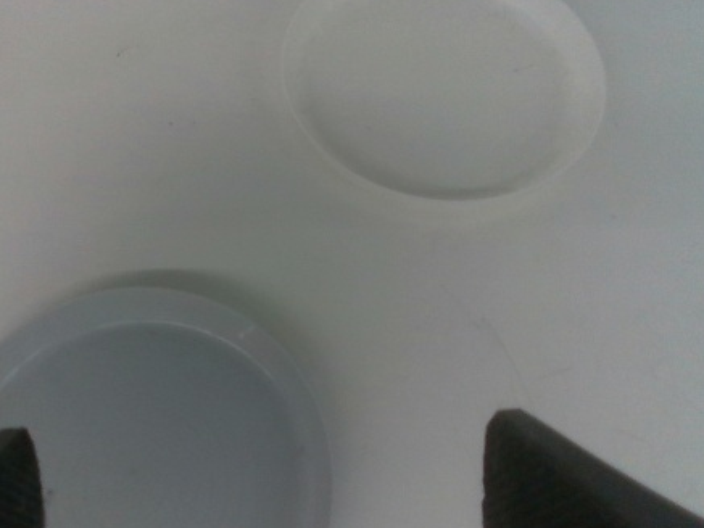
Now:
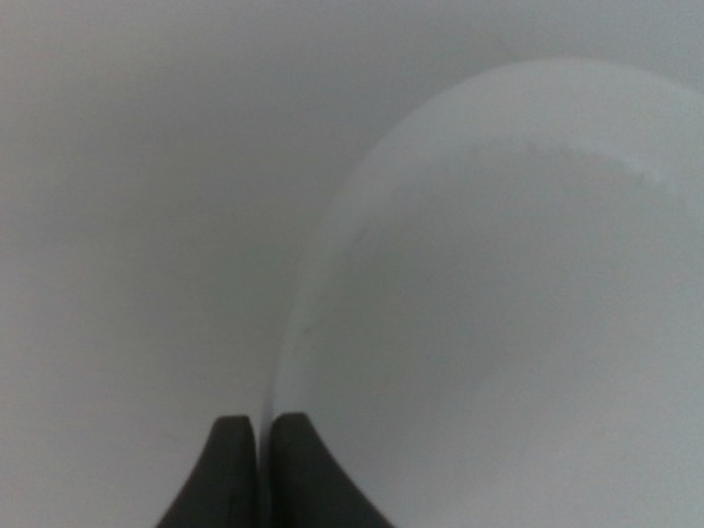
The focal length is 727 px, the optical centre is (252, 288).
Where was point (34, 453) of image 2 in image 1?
[532, 207]
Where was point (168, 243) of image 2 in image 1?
[623, 110]
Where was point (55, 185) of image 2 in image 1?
[552, 68]
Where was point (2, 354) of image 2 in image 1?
[516, 153]
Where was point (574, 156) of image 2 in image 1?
out of view
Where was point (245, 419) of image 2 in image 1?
on the gripper
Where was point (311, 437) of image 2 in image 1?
on the gripper
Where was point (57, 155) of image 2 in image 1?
[553, 51]
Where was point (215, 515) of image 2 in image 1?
on the gripper
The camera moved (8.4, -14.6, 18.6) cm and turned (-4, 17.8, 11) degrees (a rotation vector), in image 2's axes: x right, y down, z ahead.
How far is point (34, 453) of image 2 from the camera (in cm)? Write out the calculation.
Same point in image 1: (532, 207)
Lens distortion: small
With the camera's turn undone = (532, 207) rotated by (4, -17.8, -11) degrees = (273, 133)
Shift in y = 133 - 453 = -320 px
Pixels from centre = 133 - 288 = -155 px
Depth = (focal length * move down - pixels from centre * move ahead) / shift = (727 * (-14.6) - (-155) * 18.6) / (-320) = (-10614.2 - (-2883)) / (-320) = -7731.2 / (-320) = 24.2 cm
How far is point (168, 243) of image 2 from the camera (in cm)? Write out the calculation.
Same point in image 1: (623, 110)
Lens distortion: small
With the camera's turn undone = (623, 110) rotated by (4, -17.8, -11) degrees = (335, 32)
Shift in y = 32 - 243 = -211 px
Pixels from centre = 32 - 288 = -256 px
Depth = (focal length * move down - pixels from centre * move ahead) / shift = (727 * (-14.6) - (-256) * 18.6) / (-211) = (-10614.2 - (-4761.6)) / (-211) = -5852.6 / (-211) = 27.7 cm
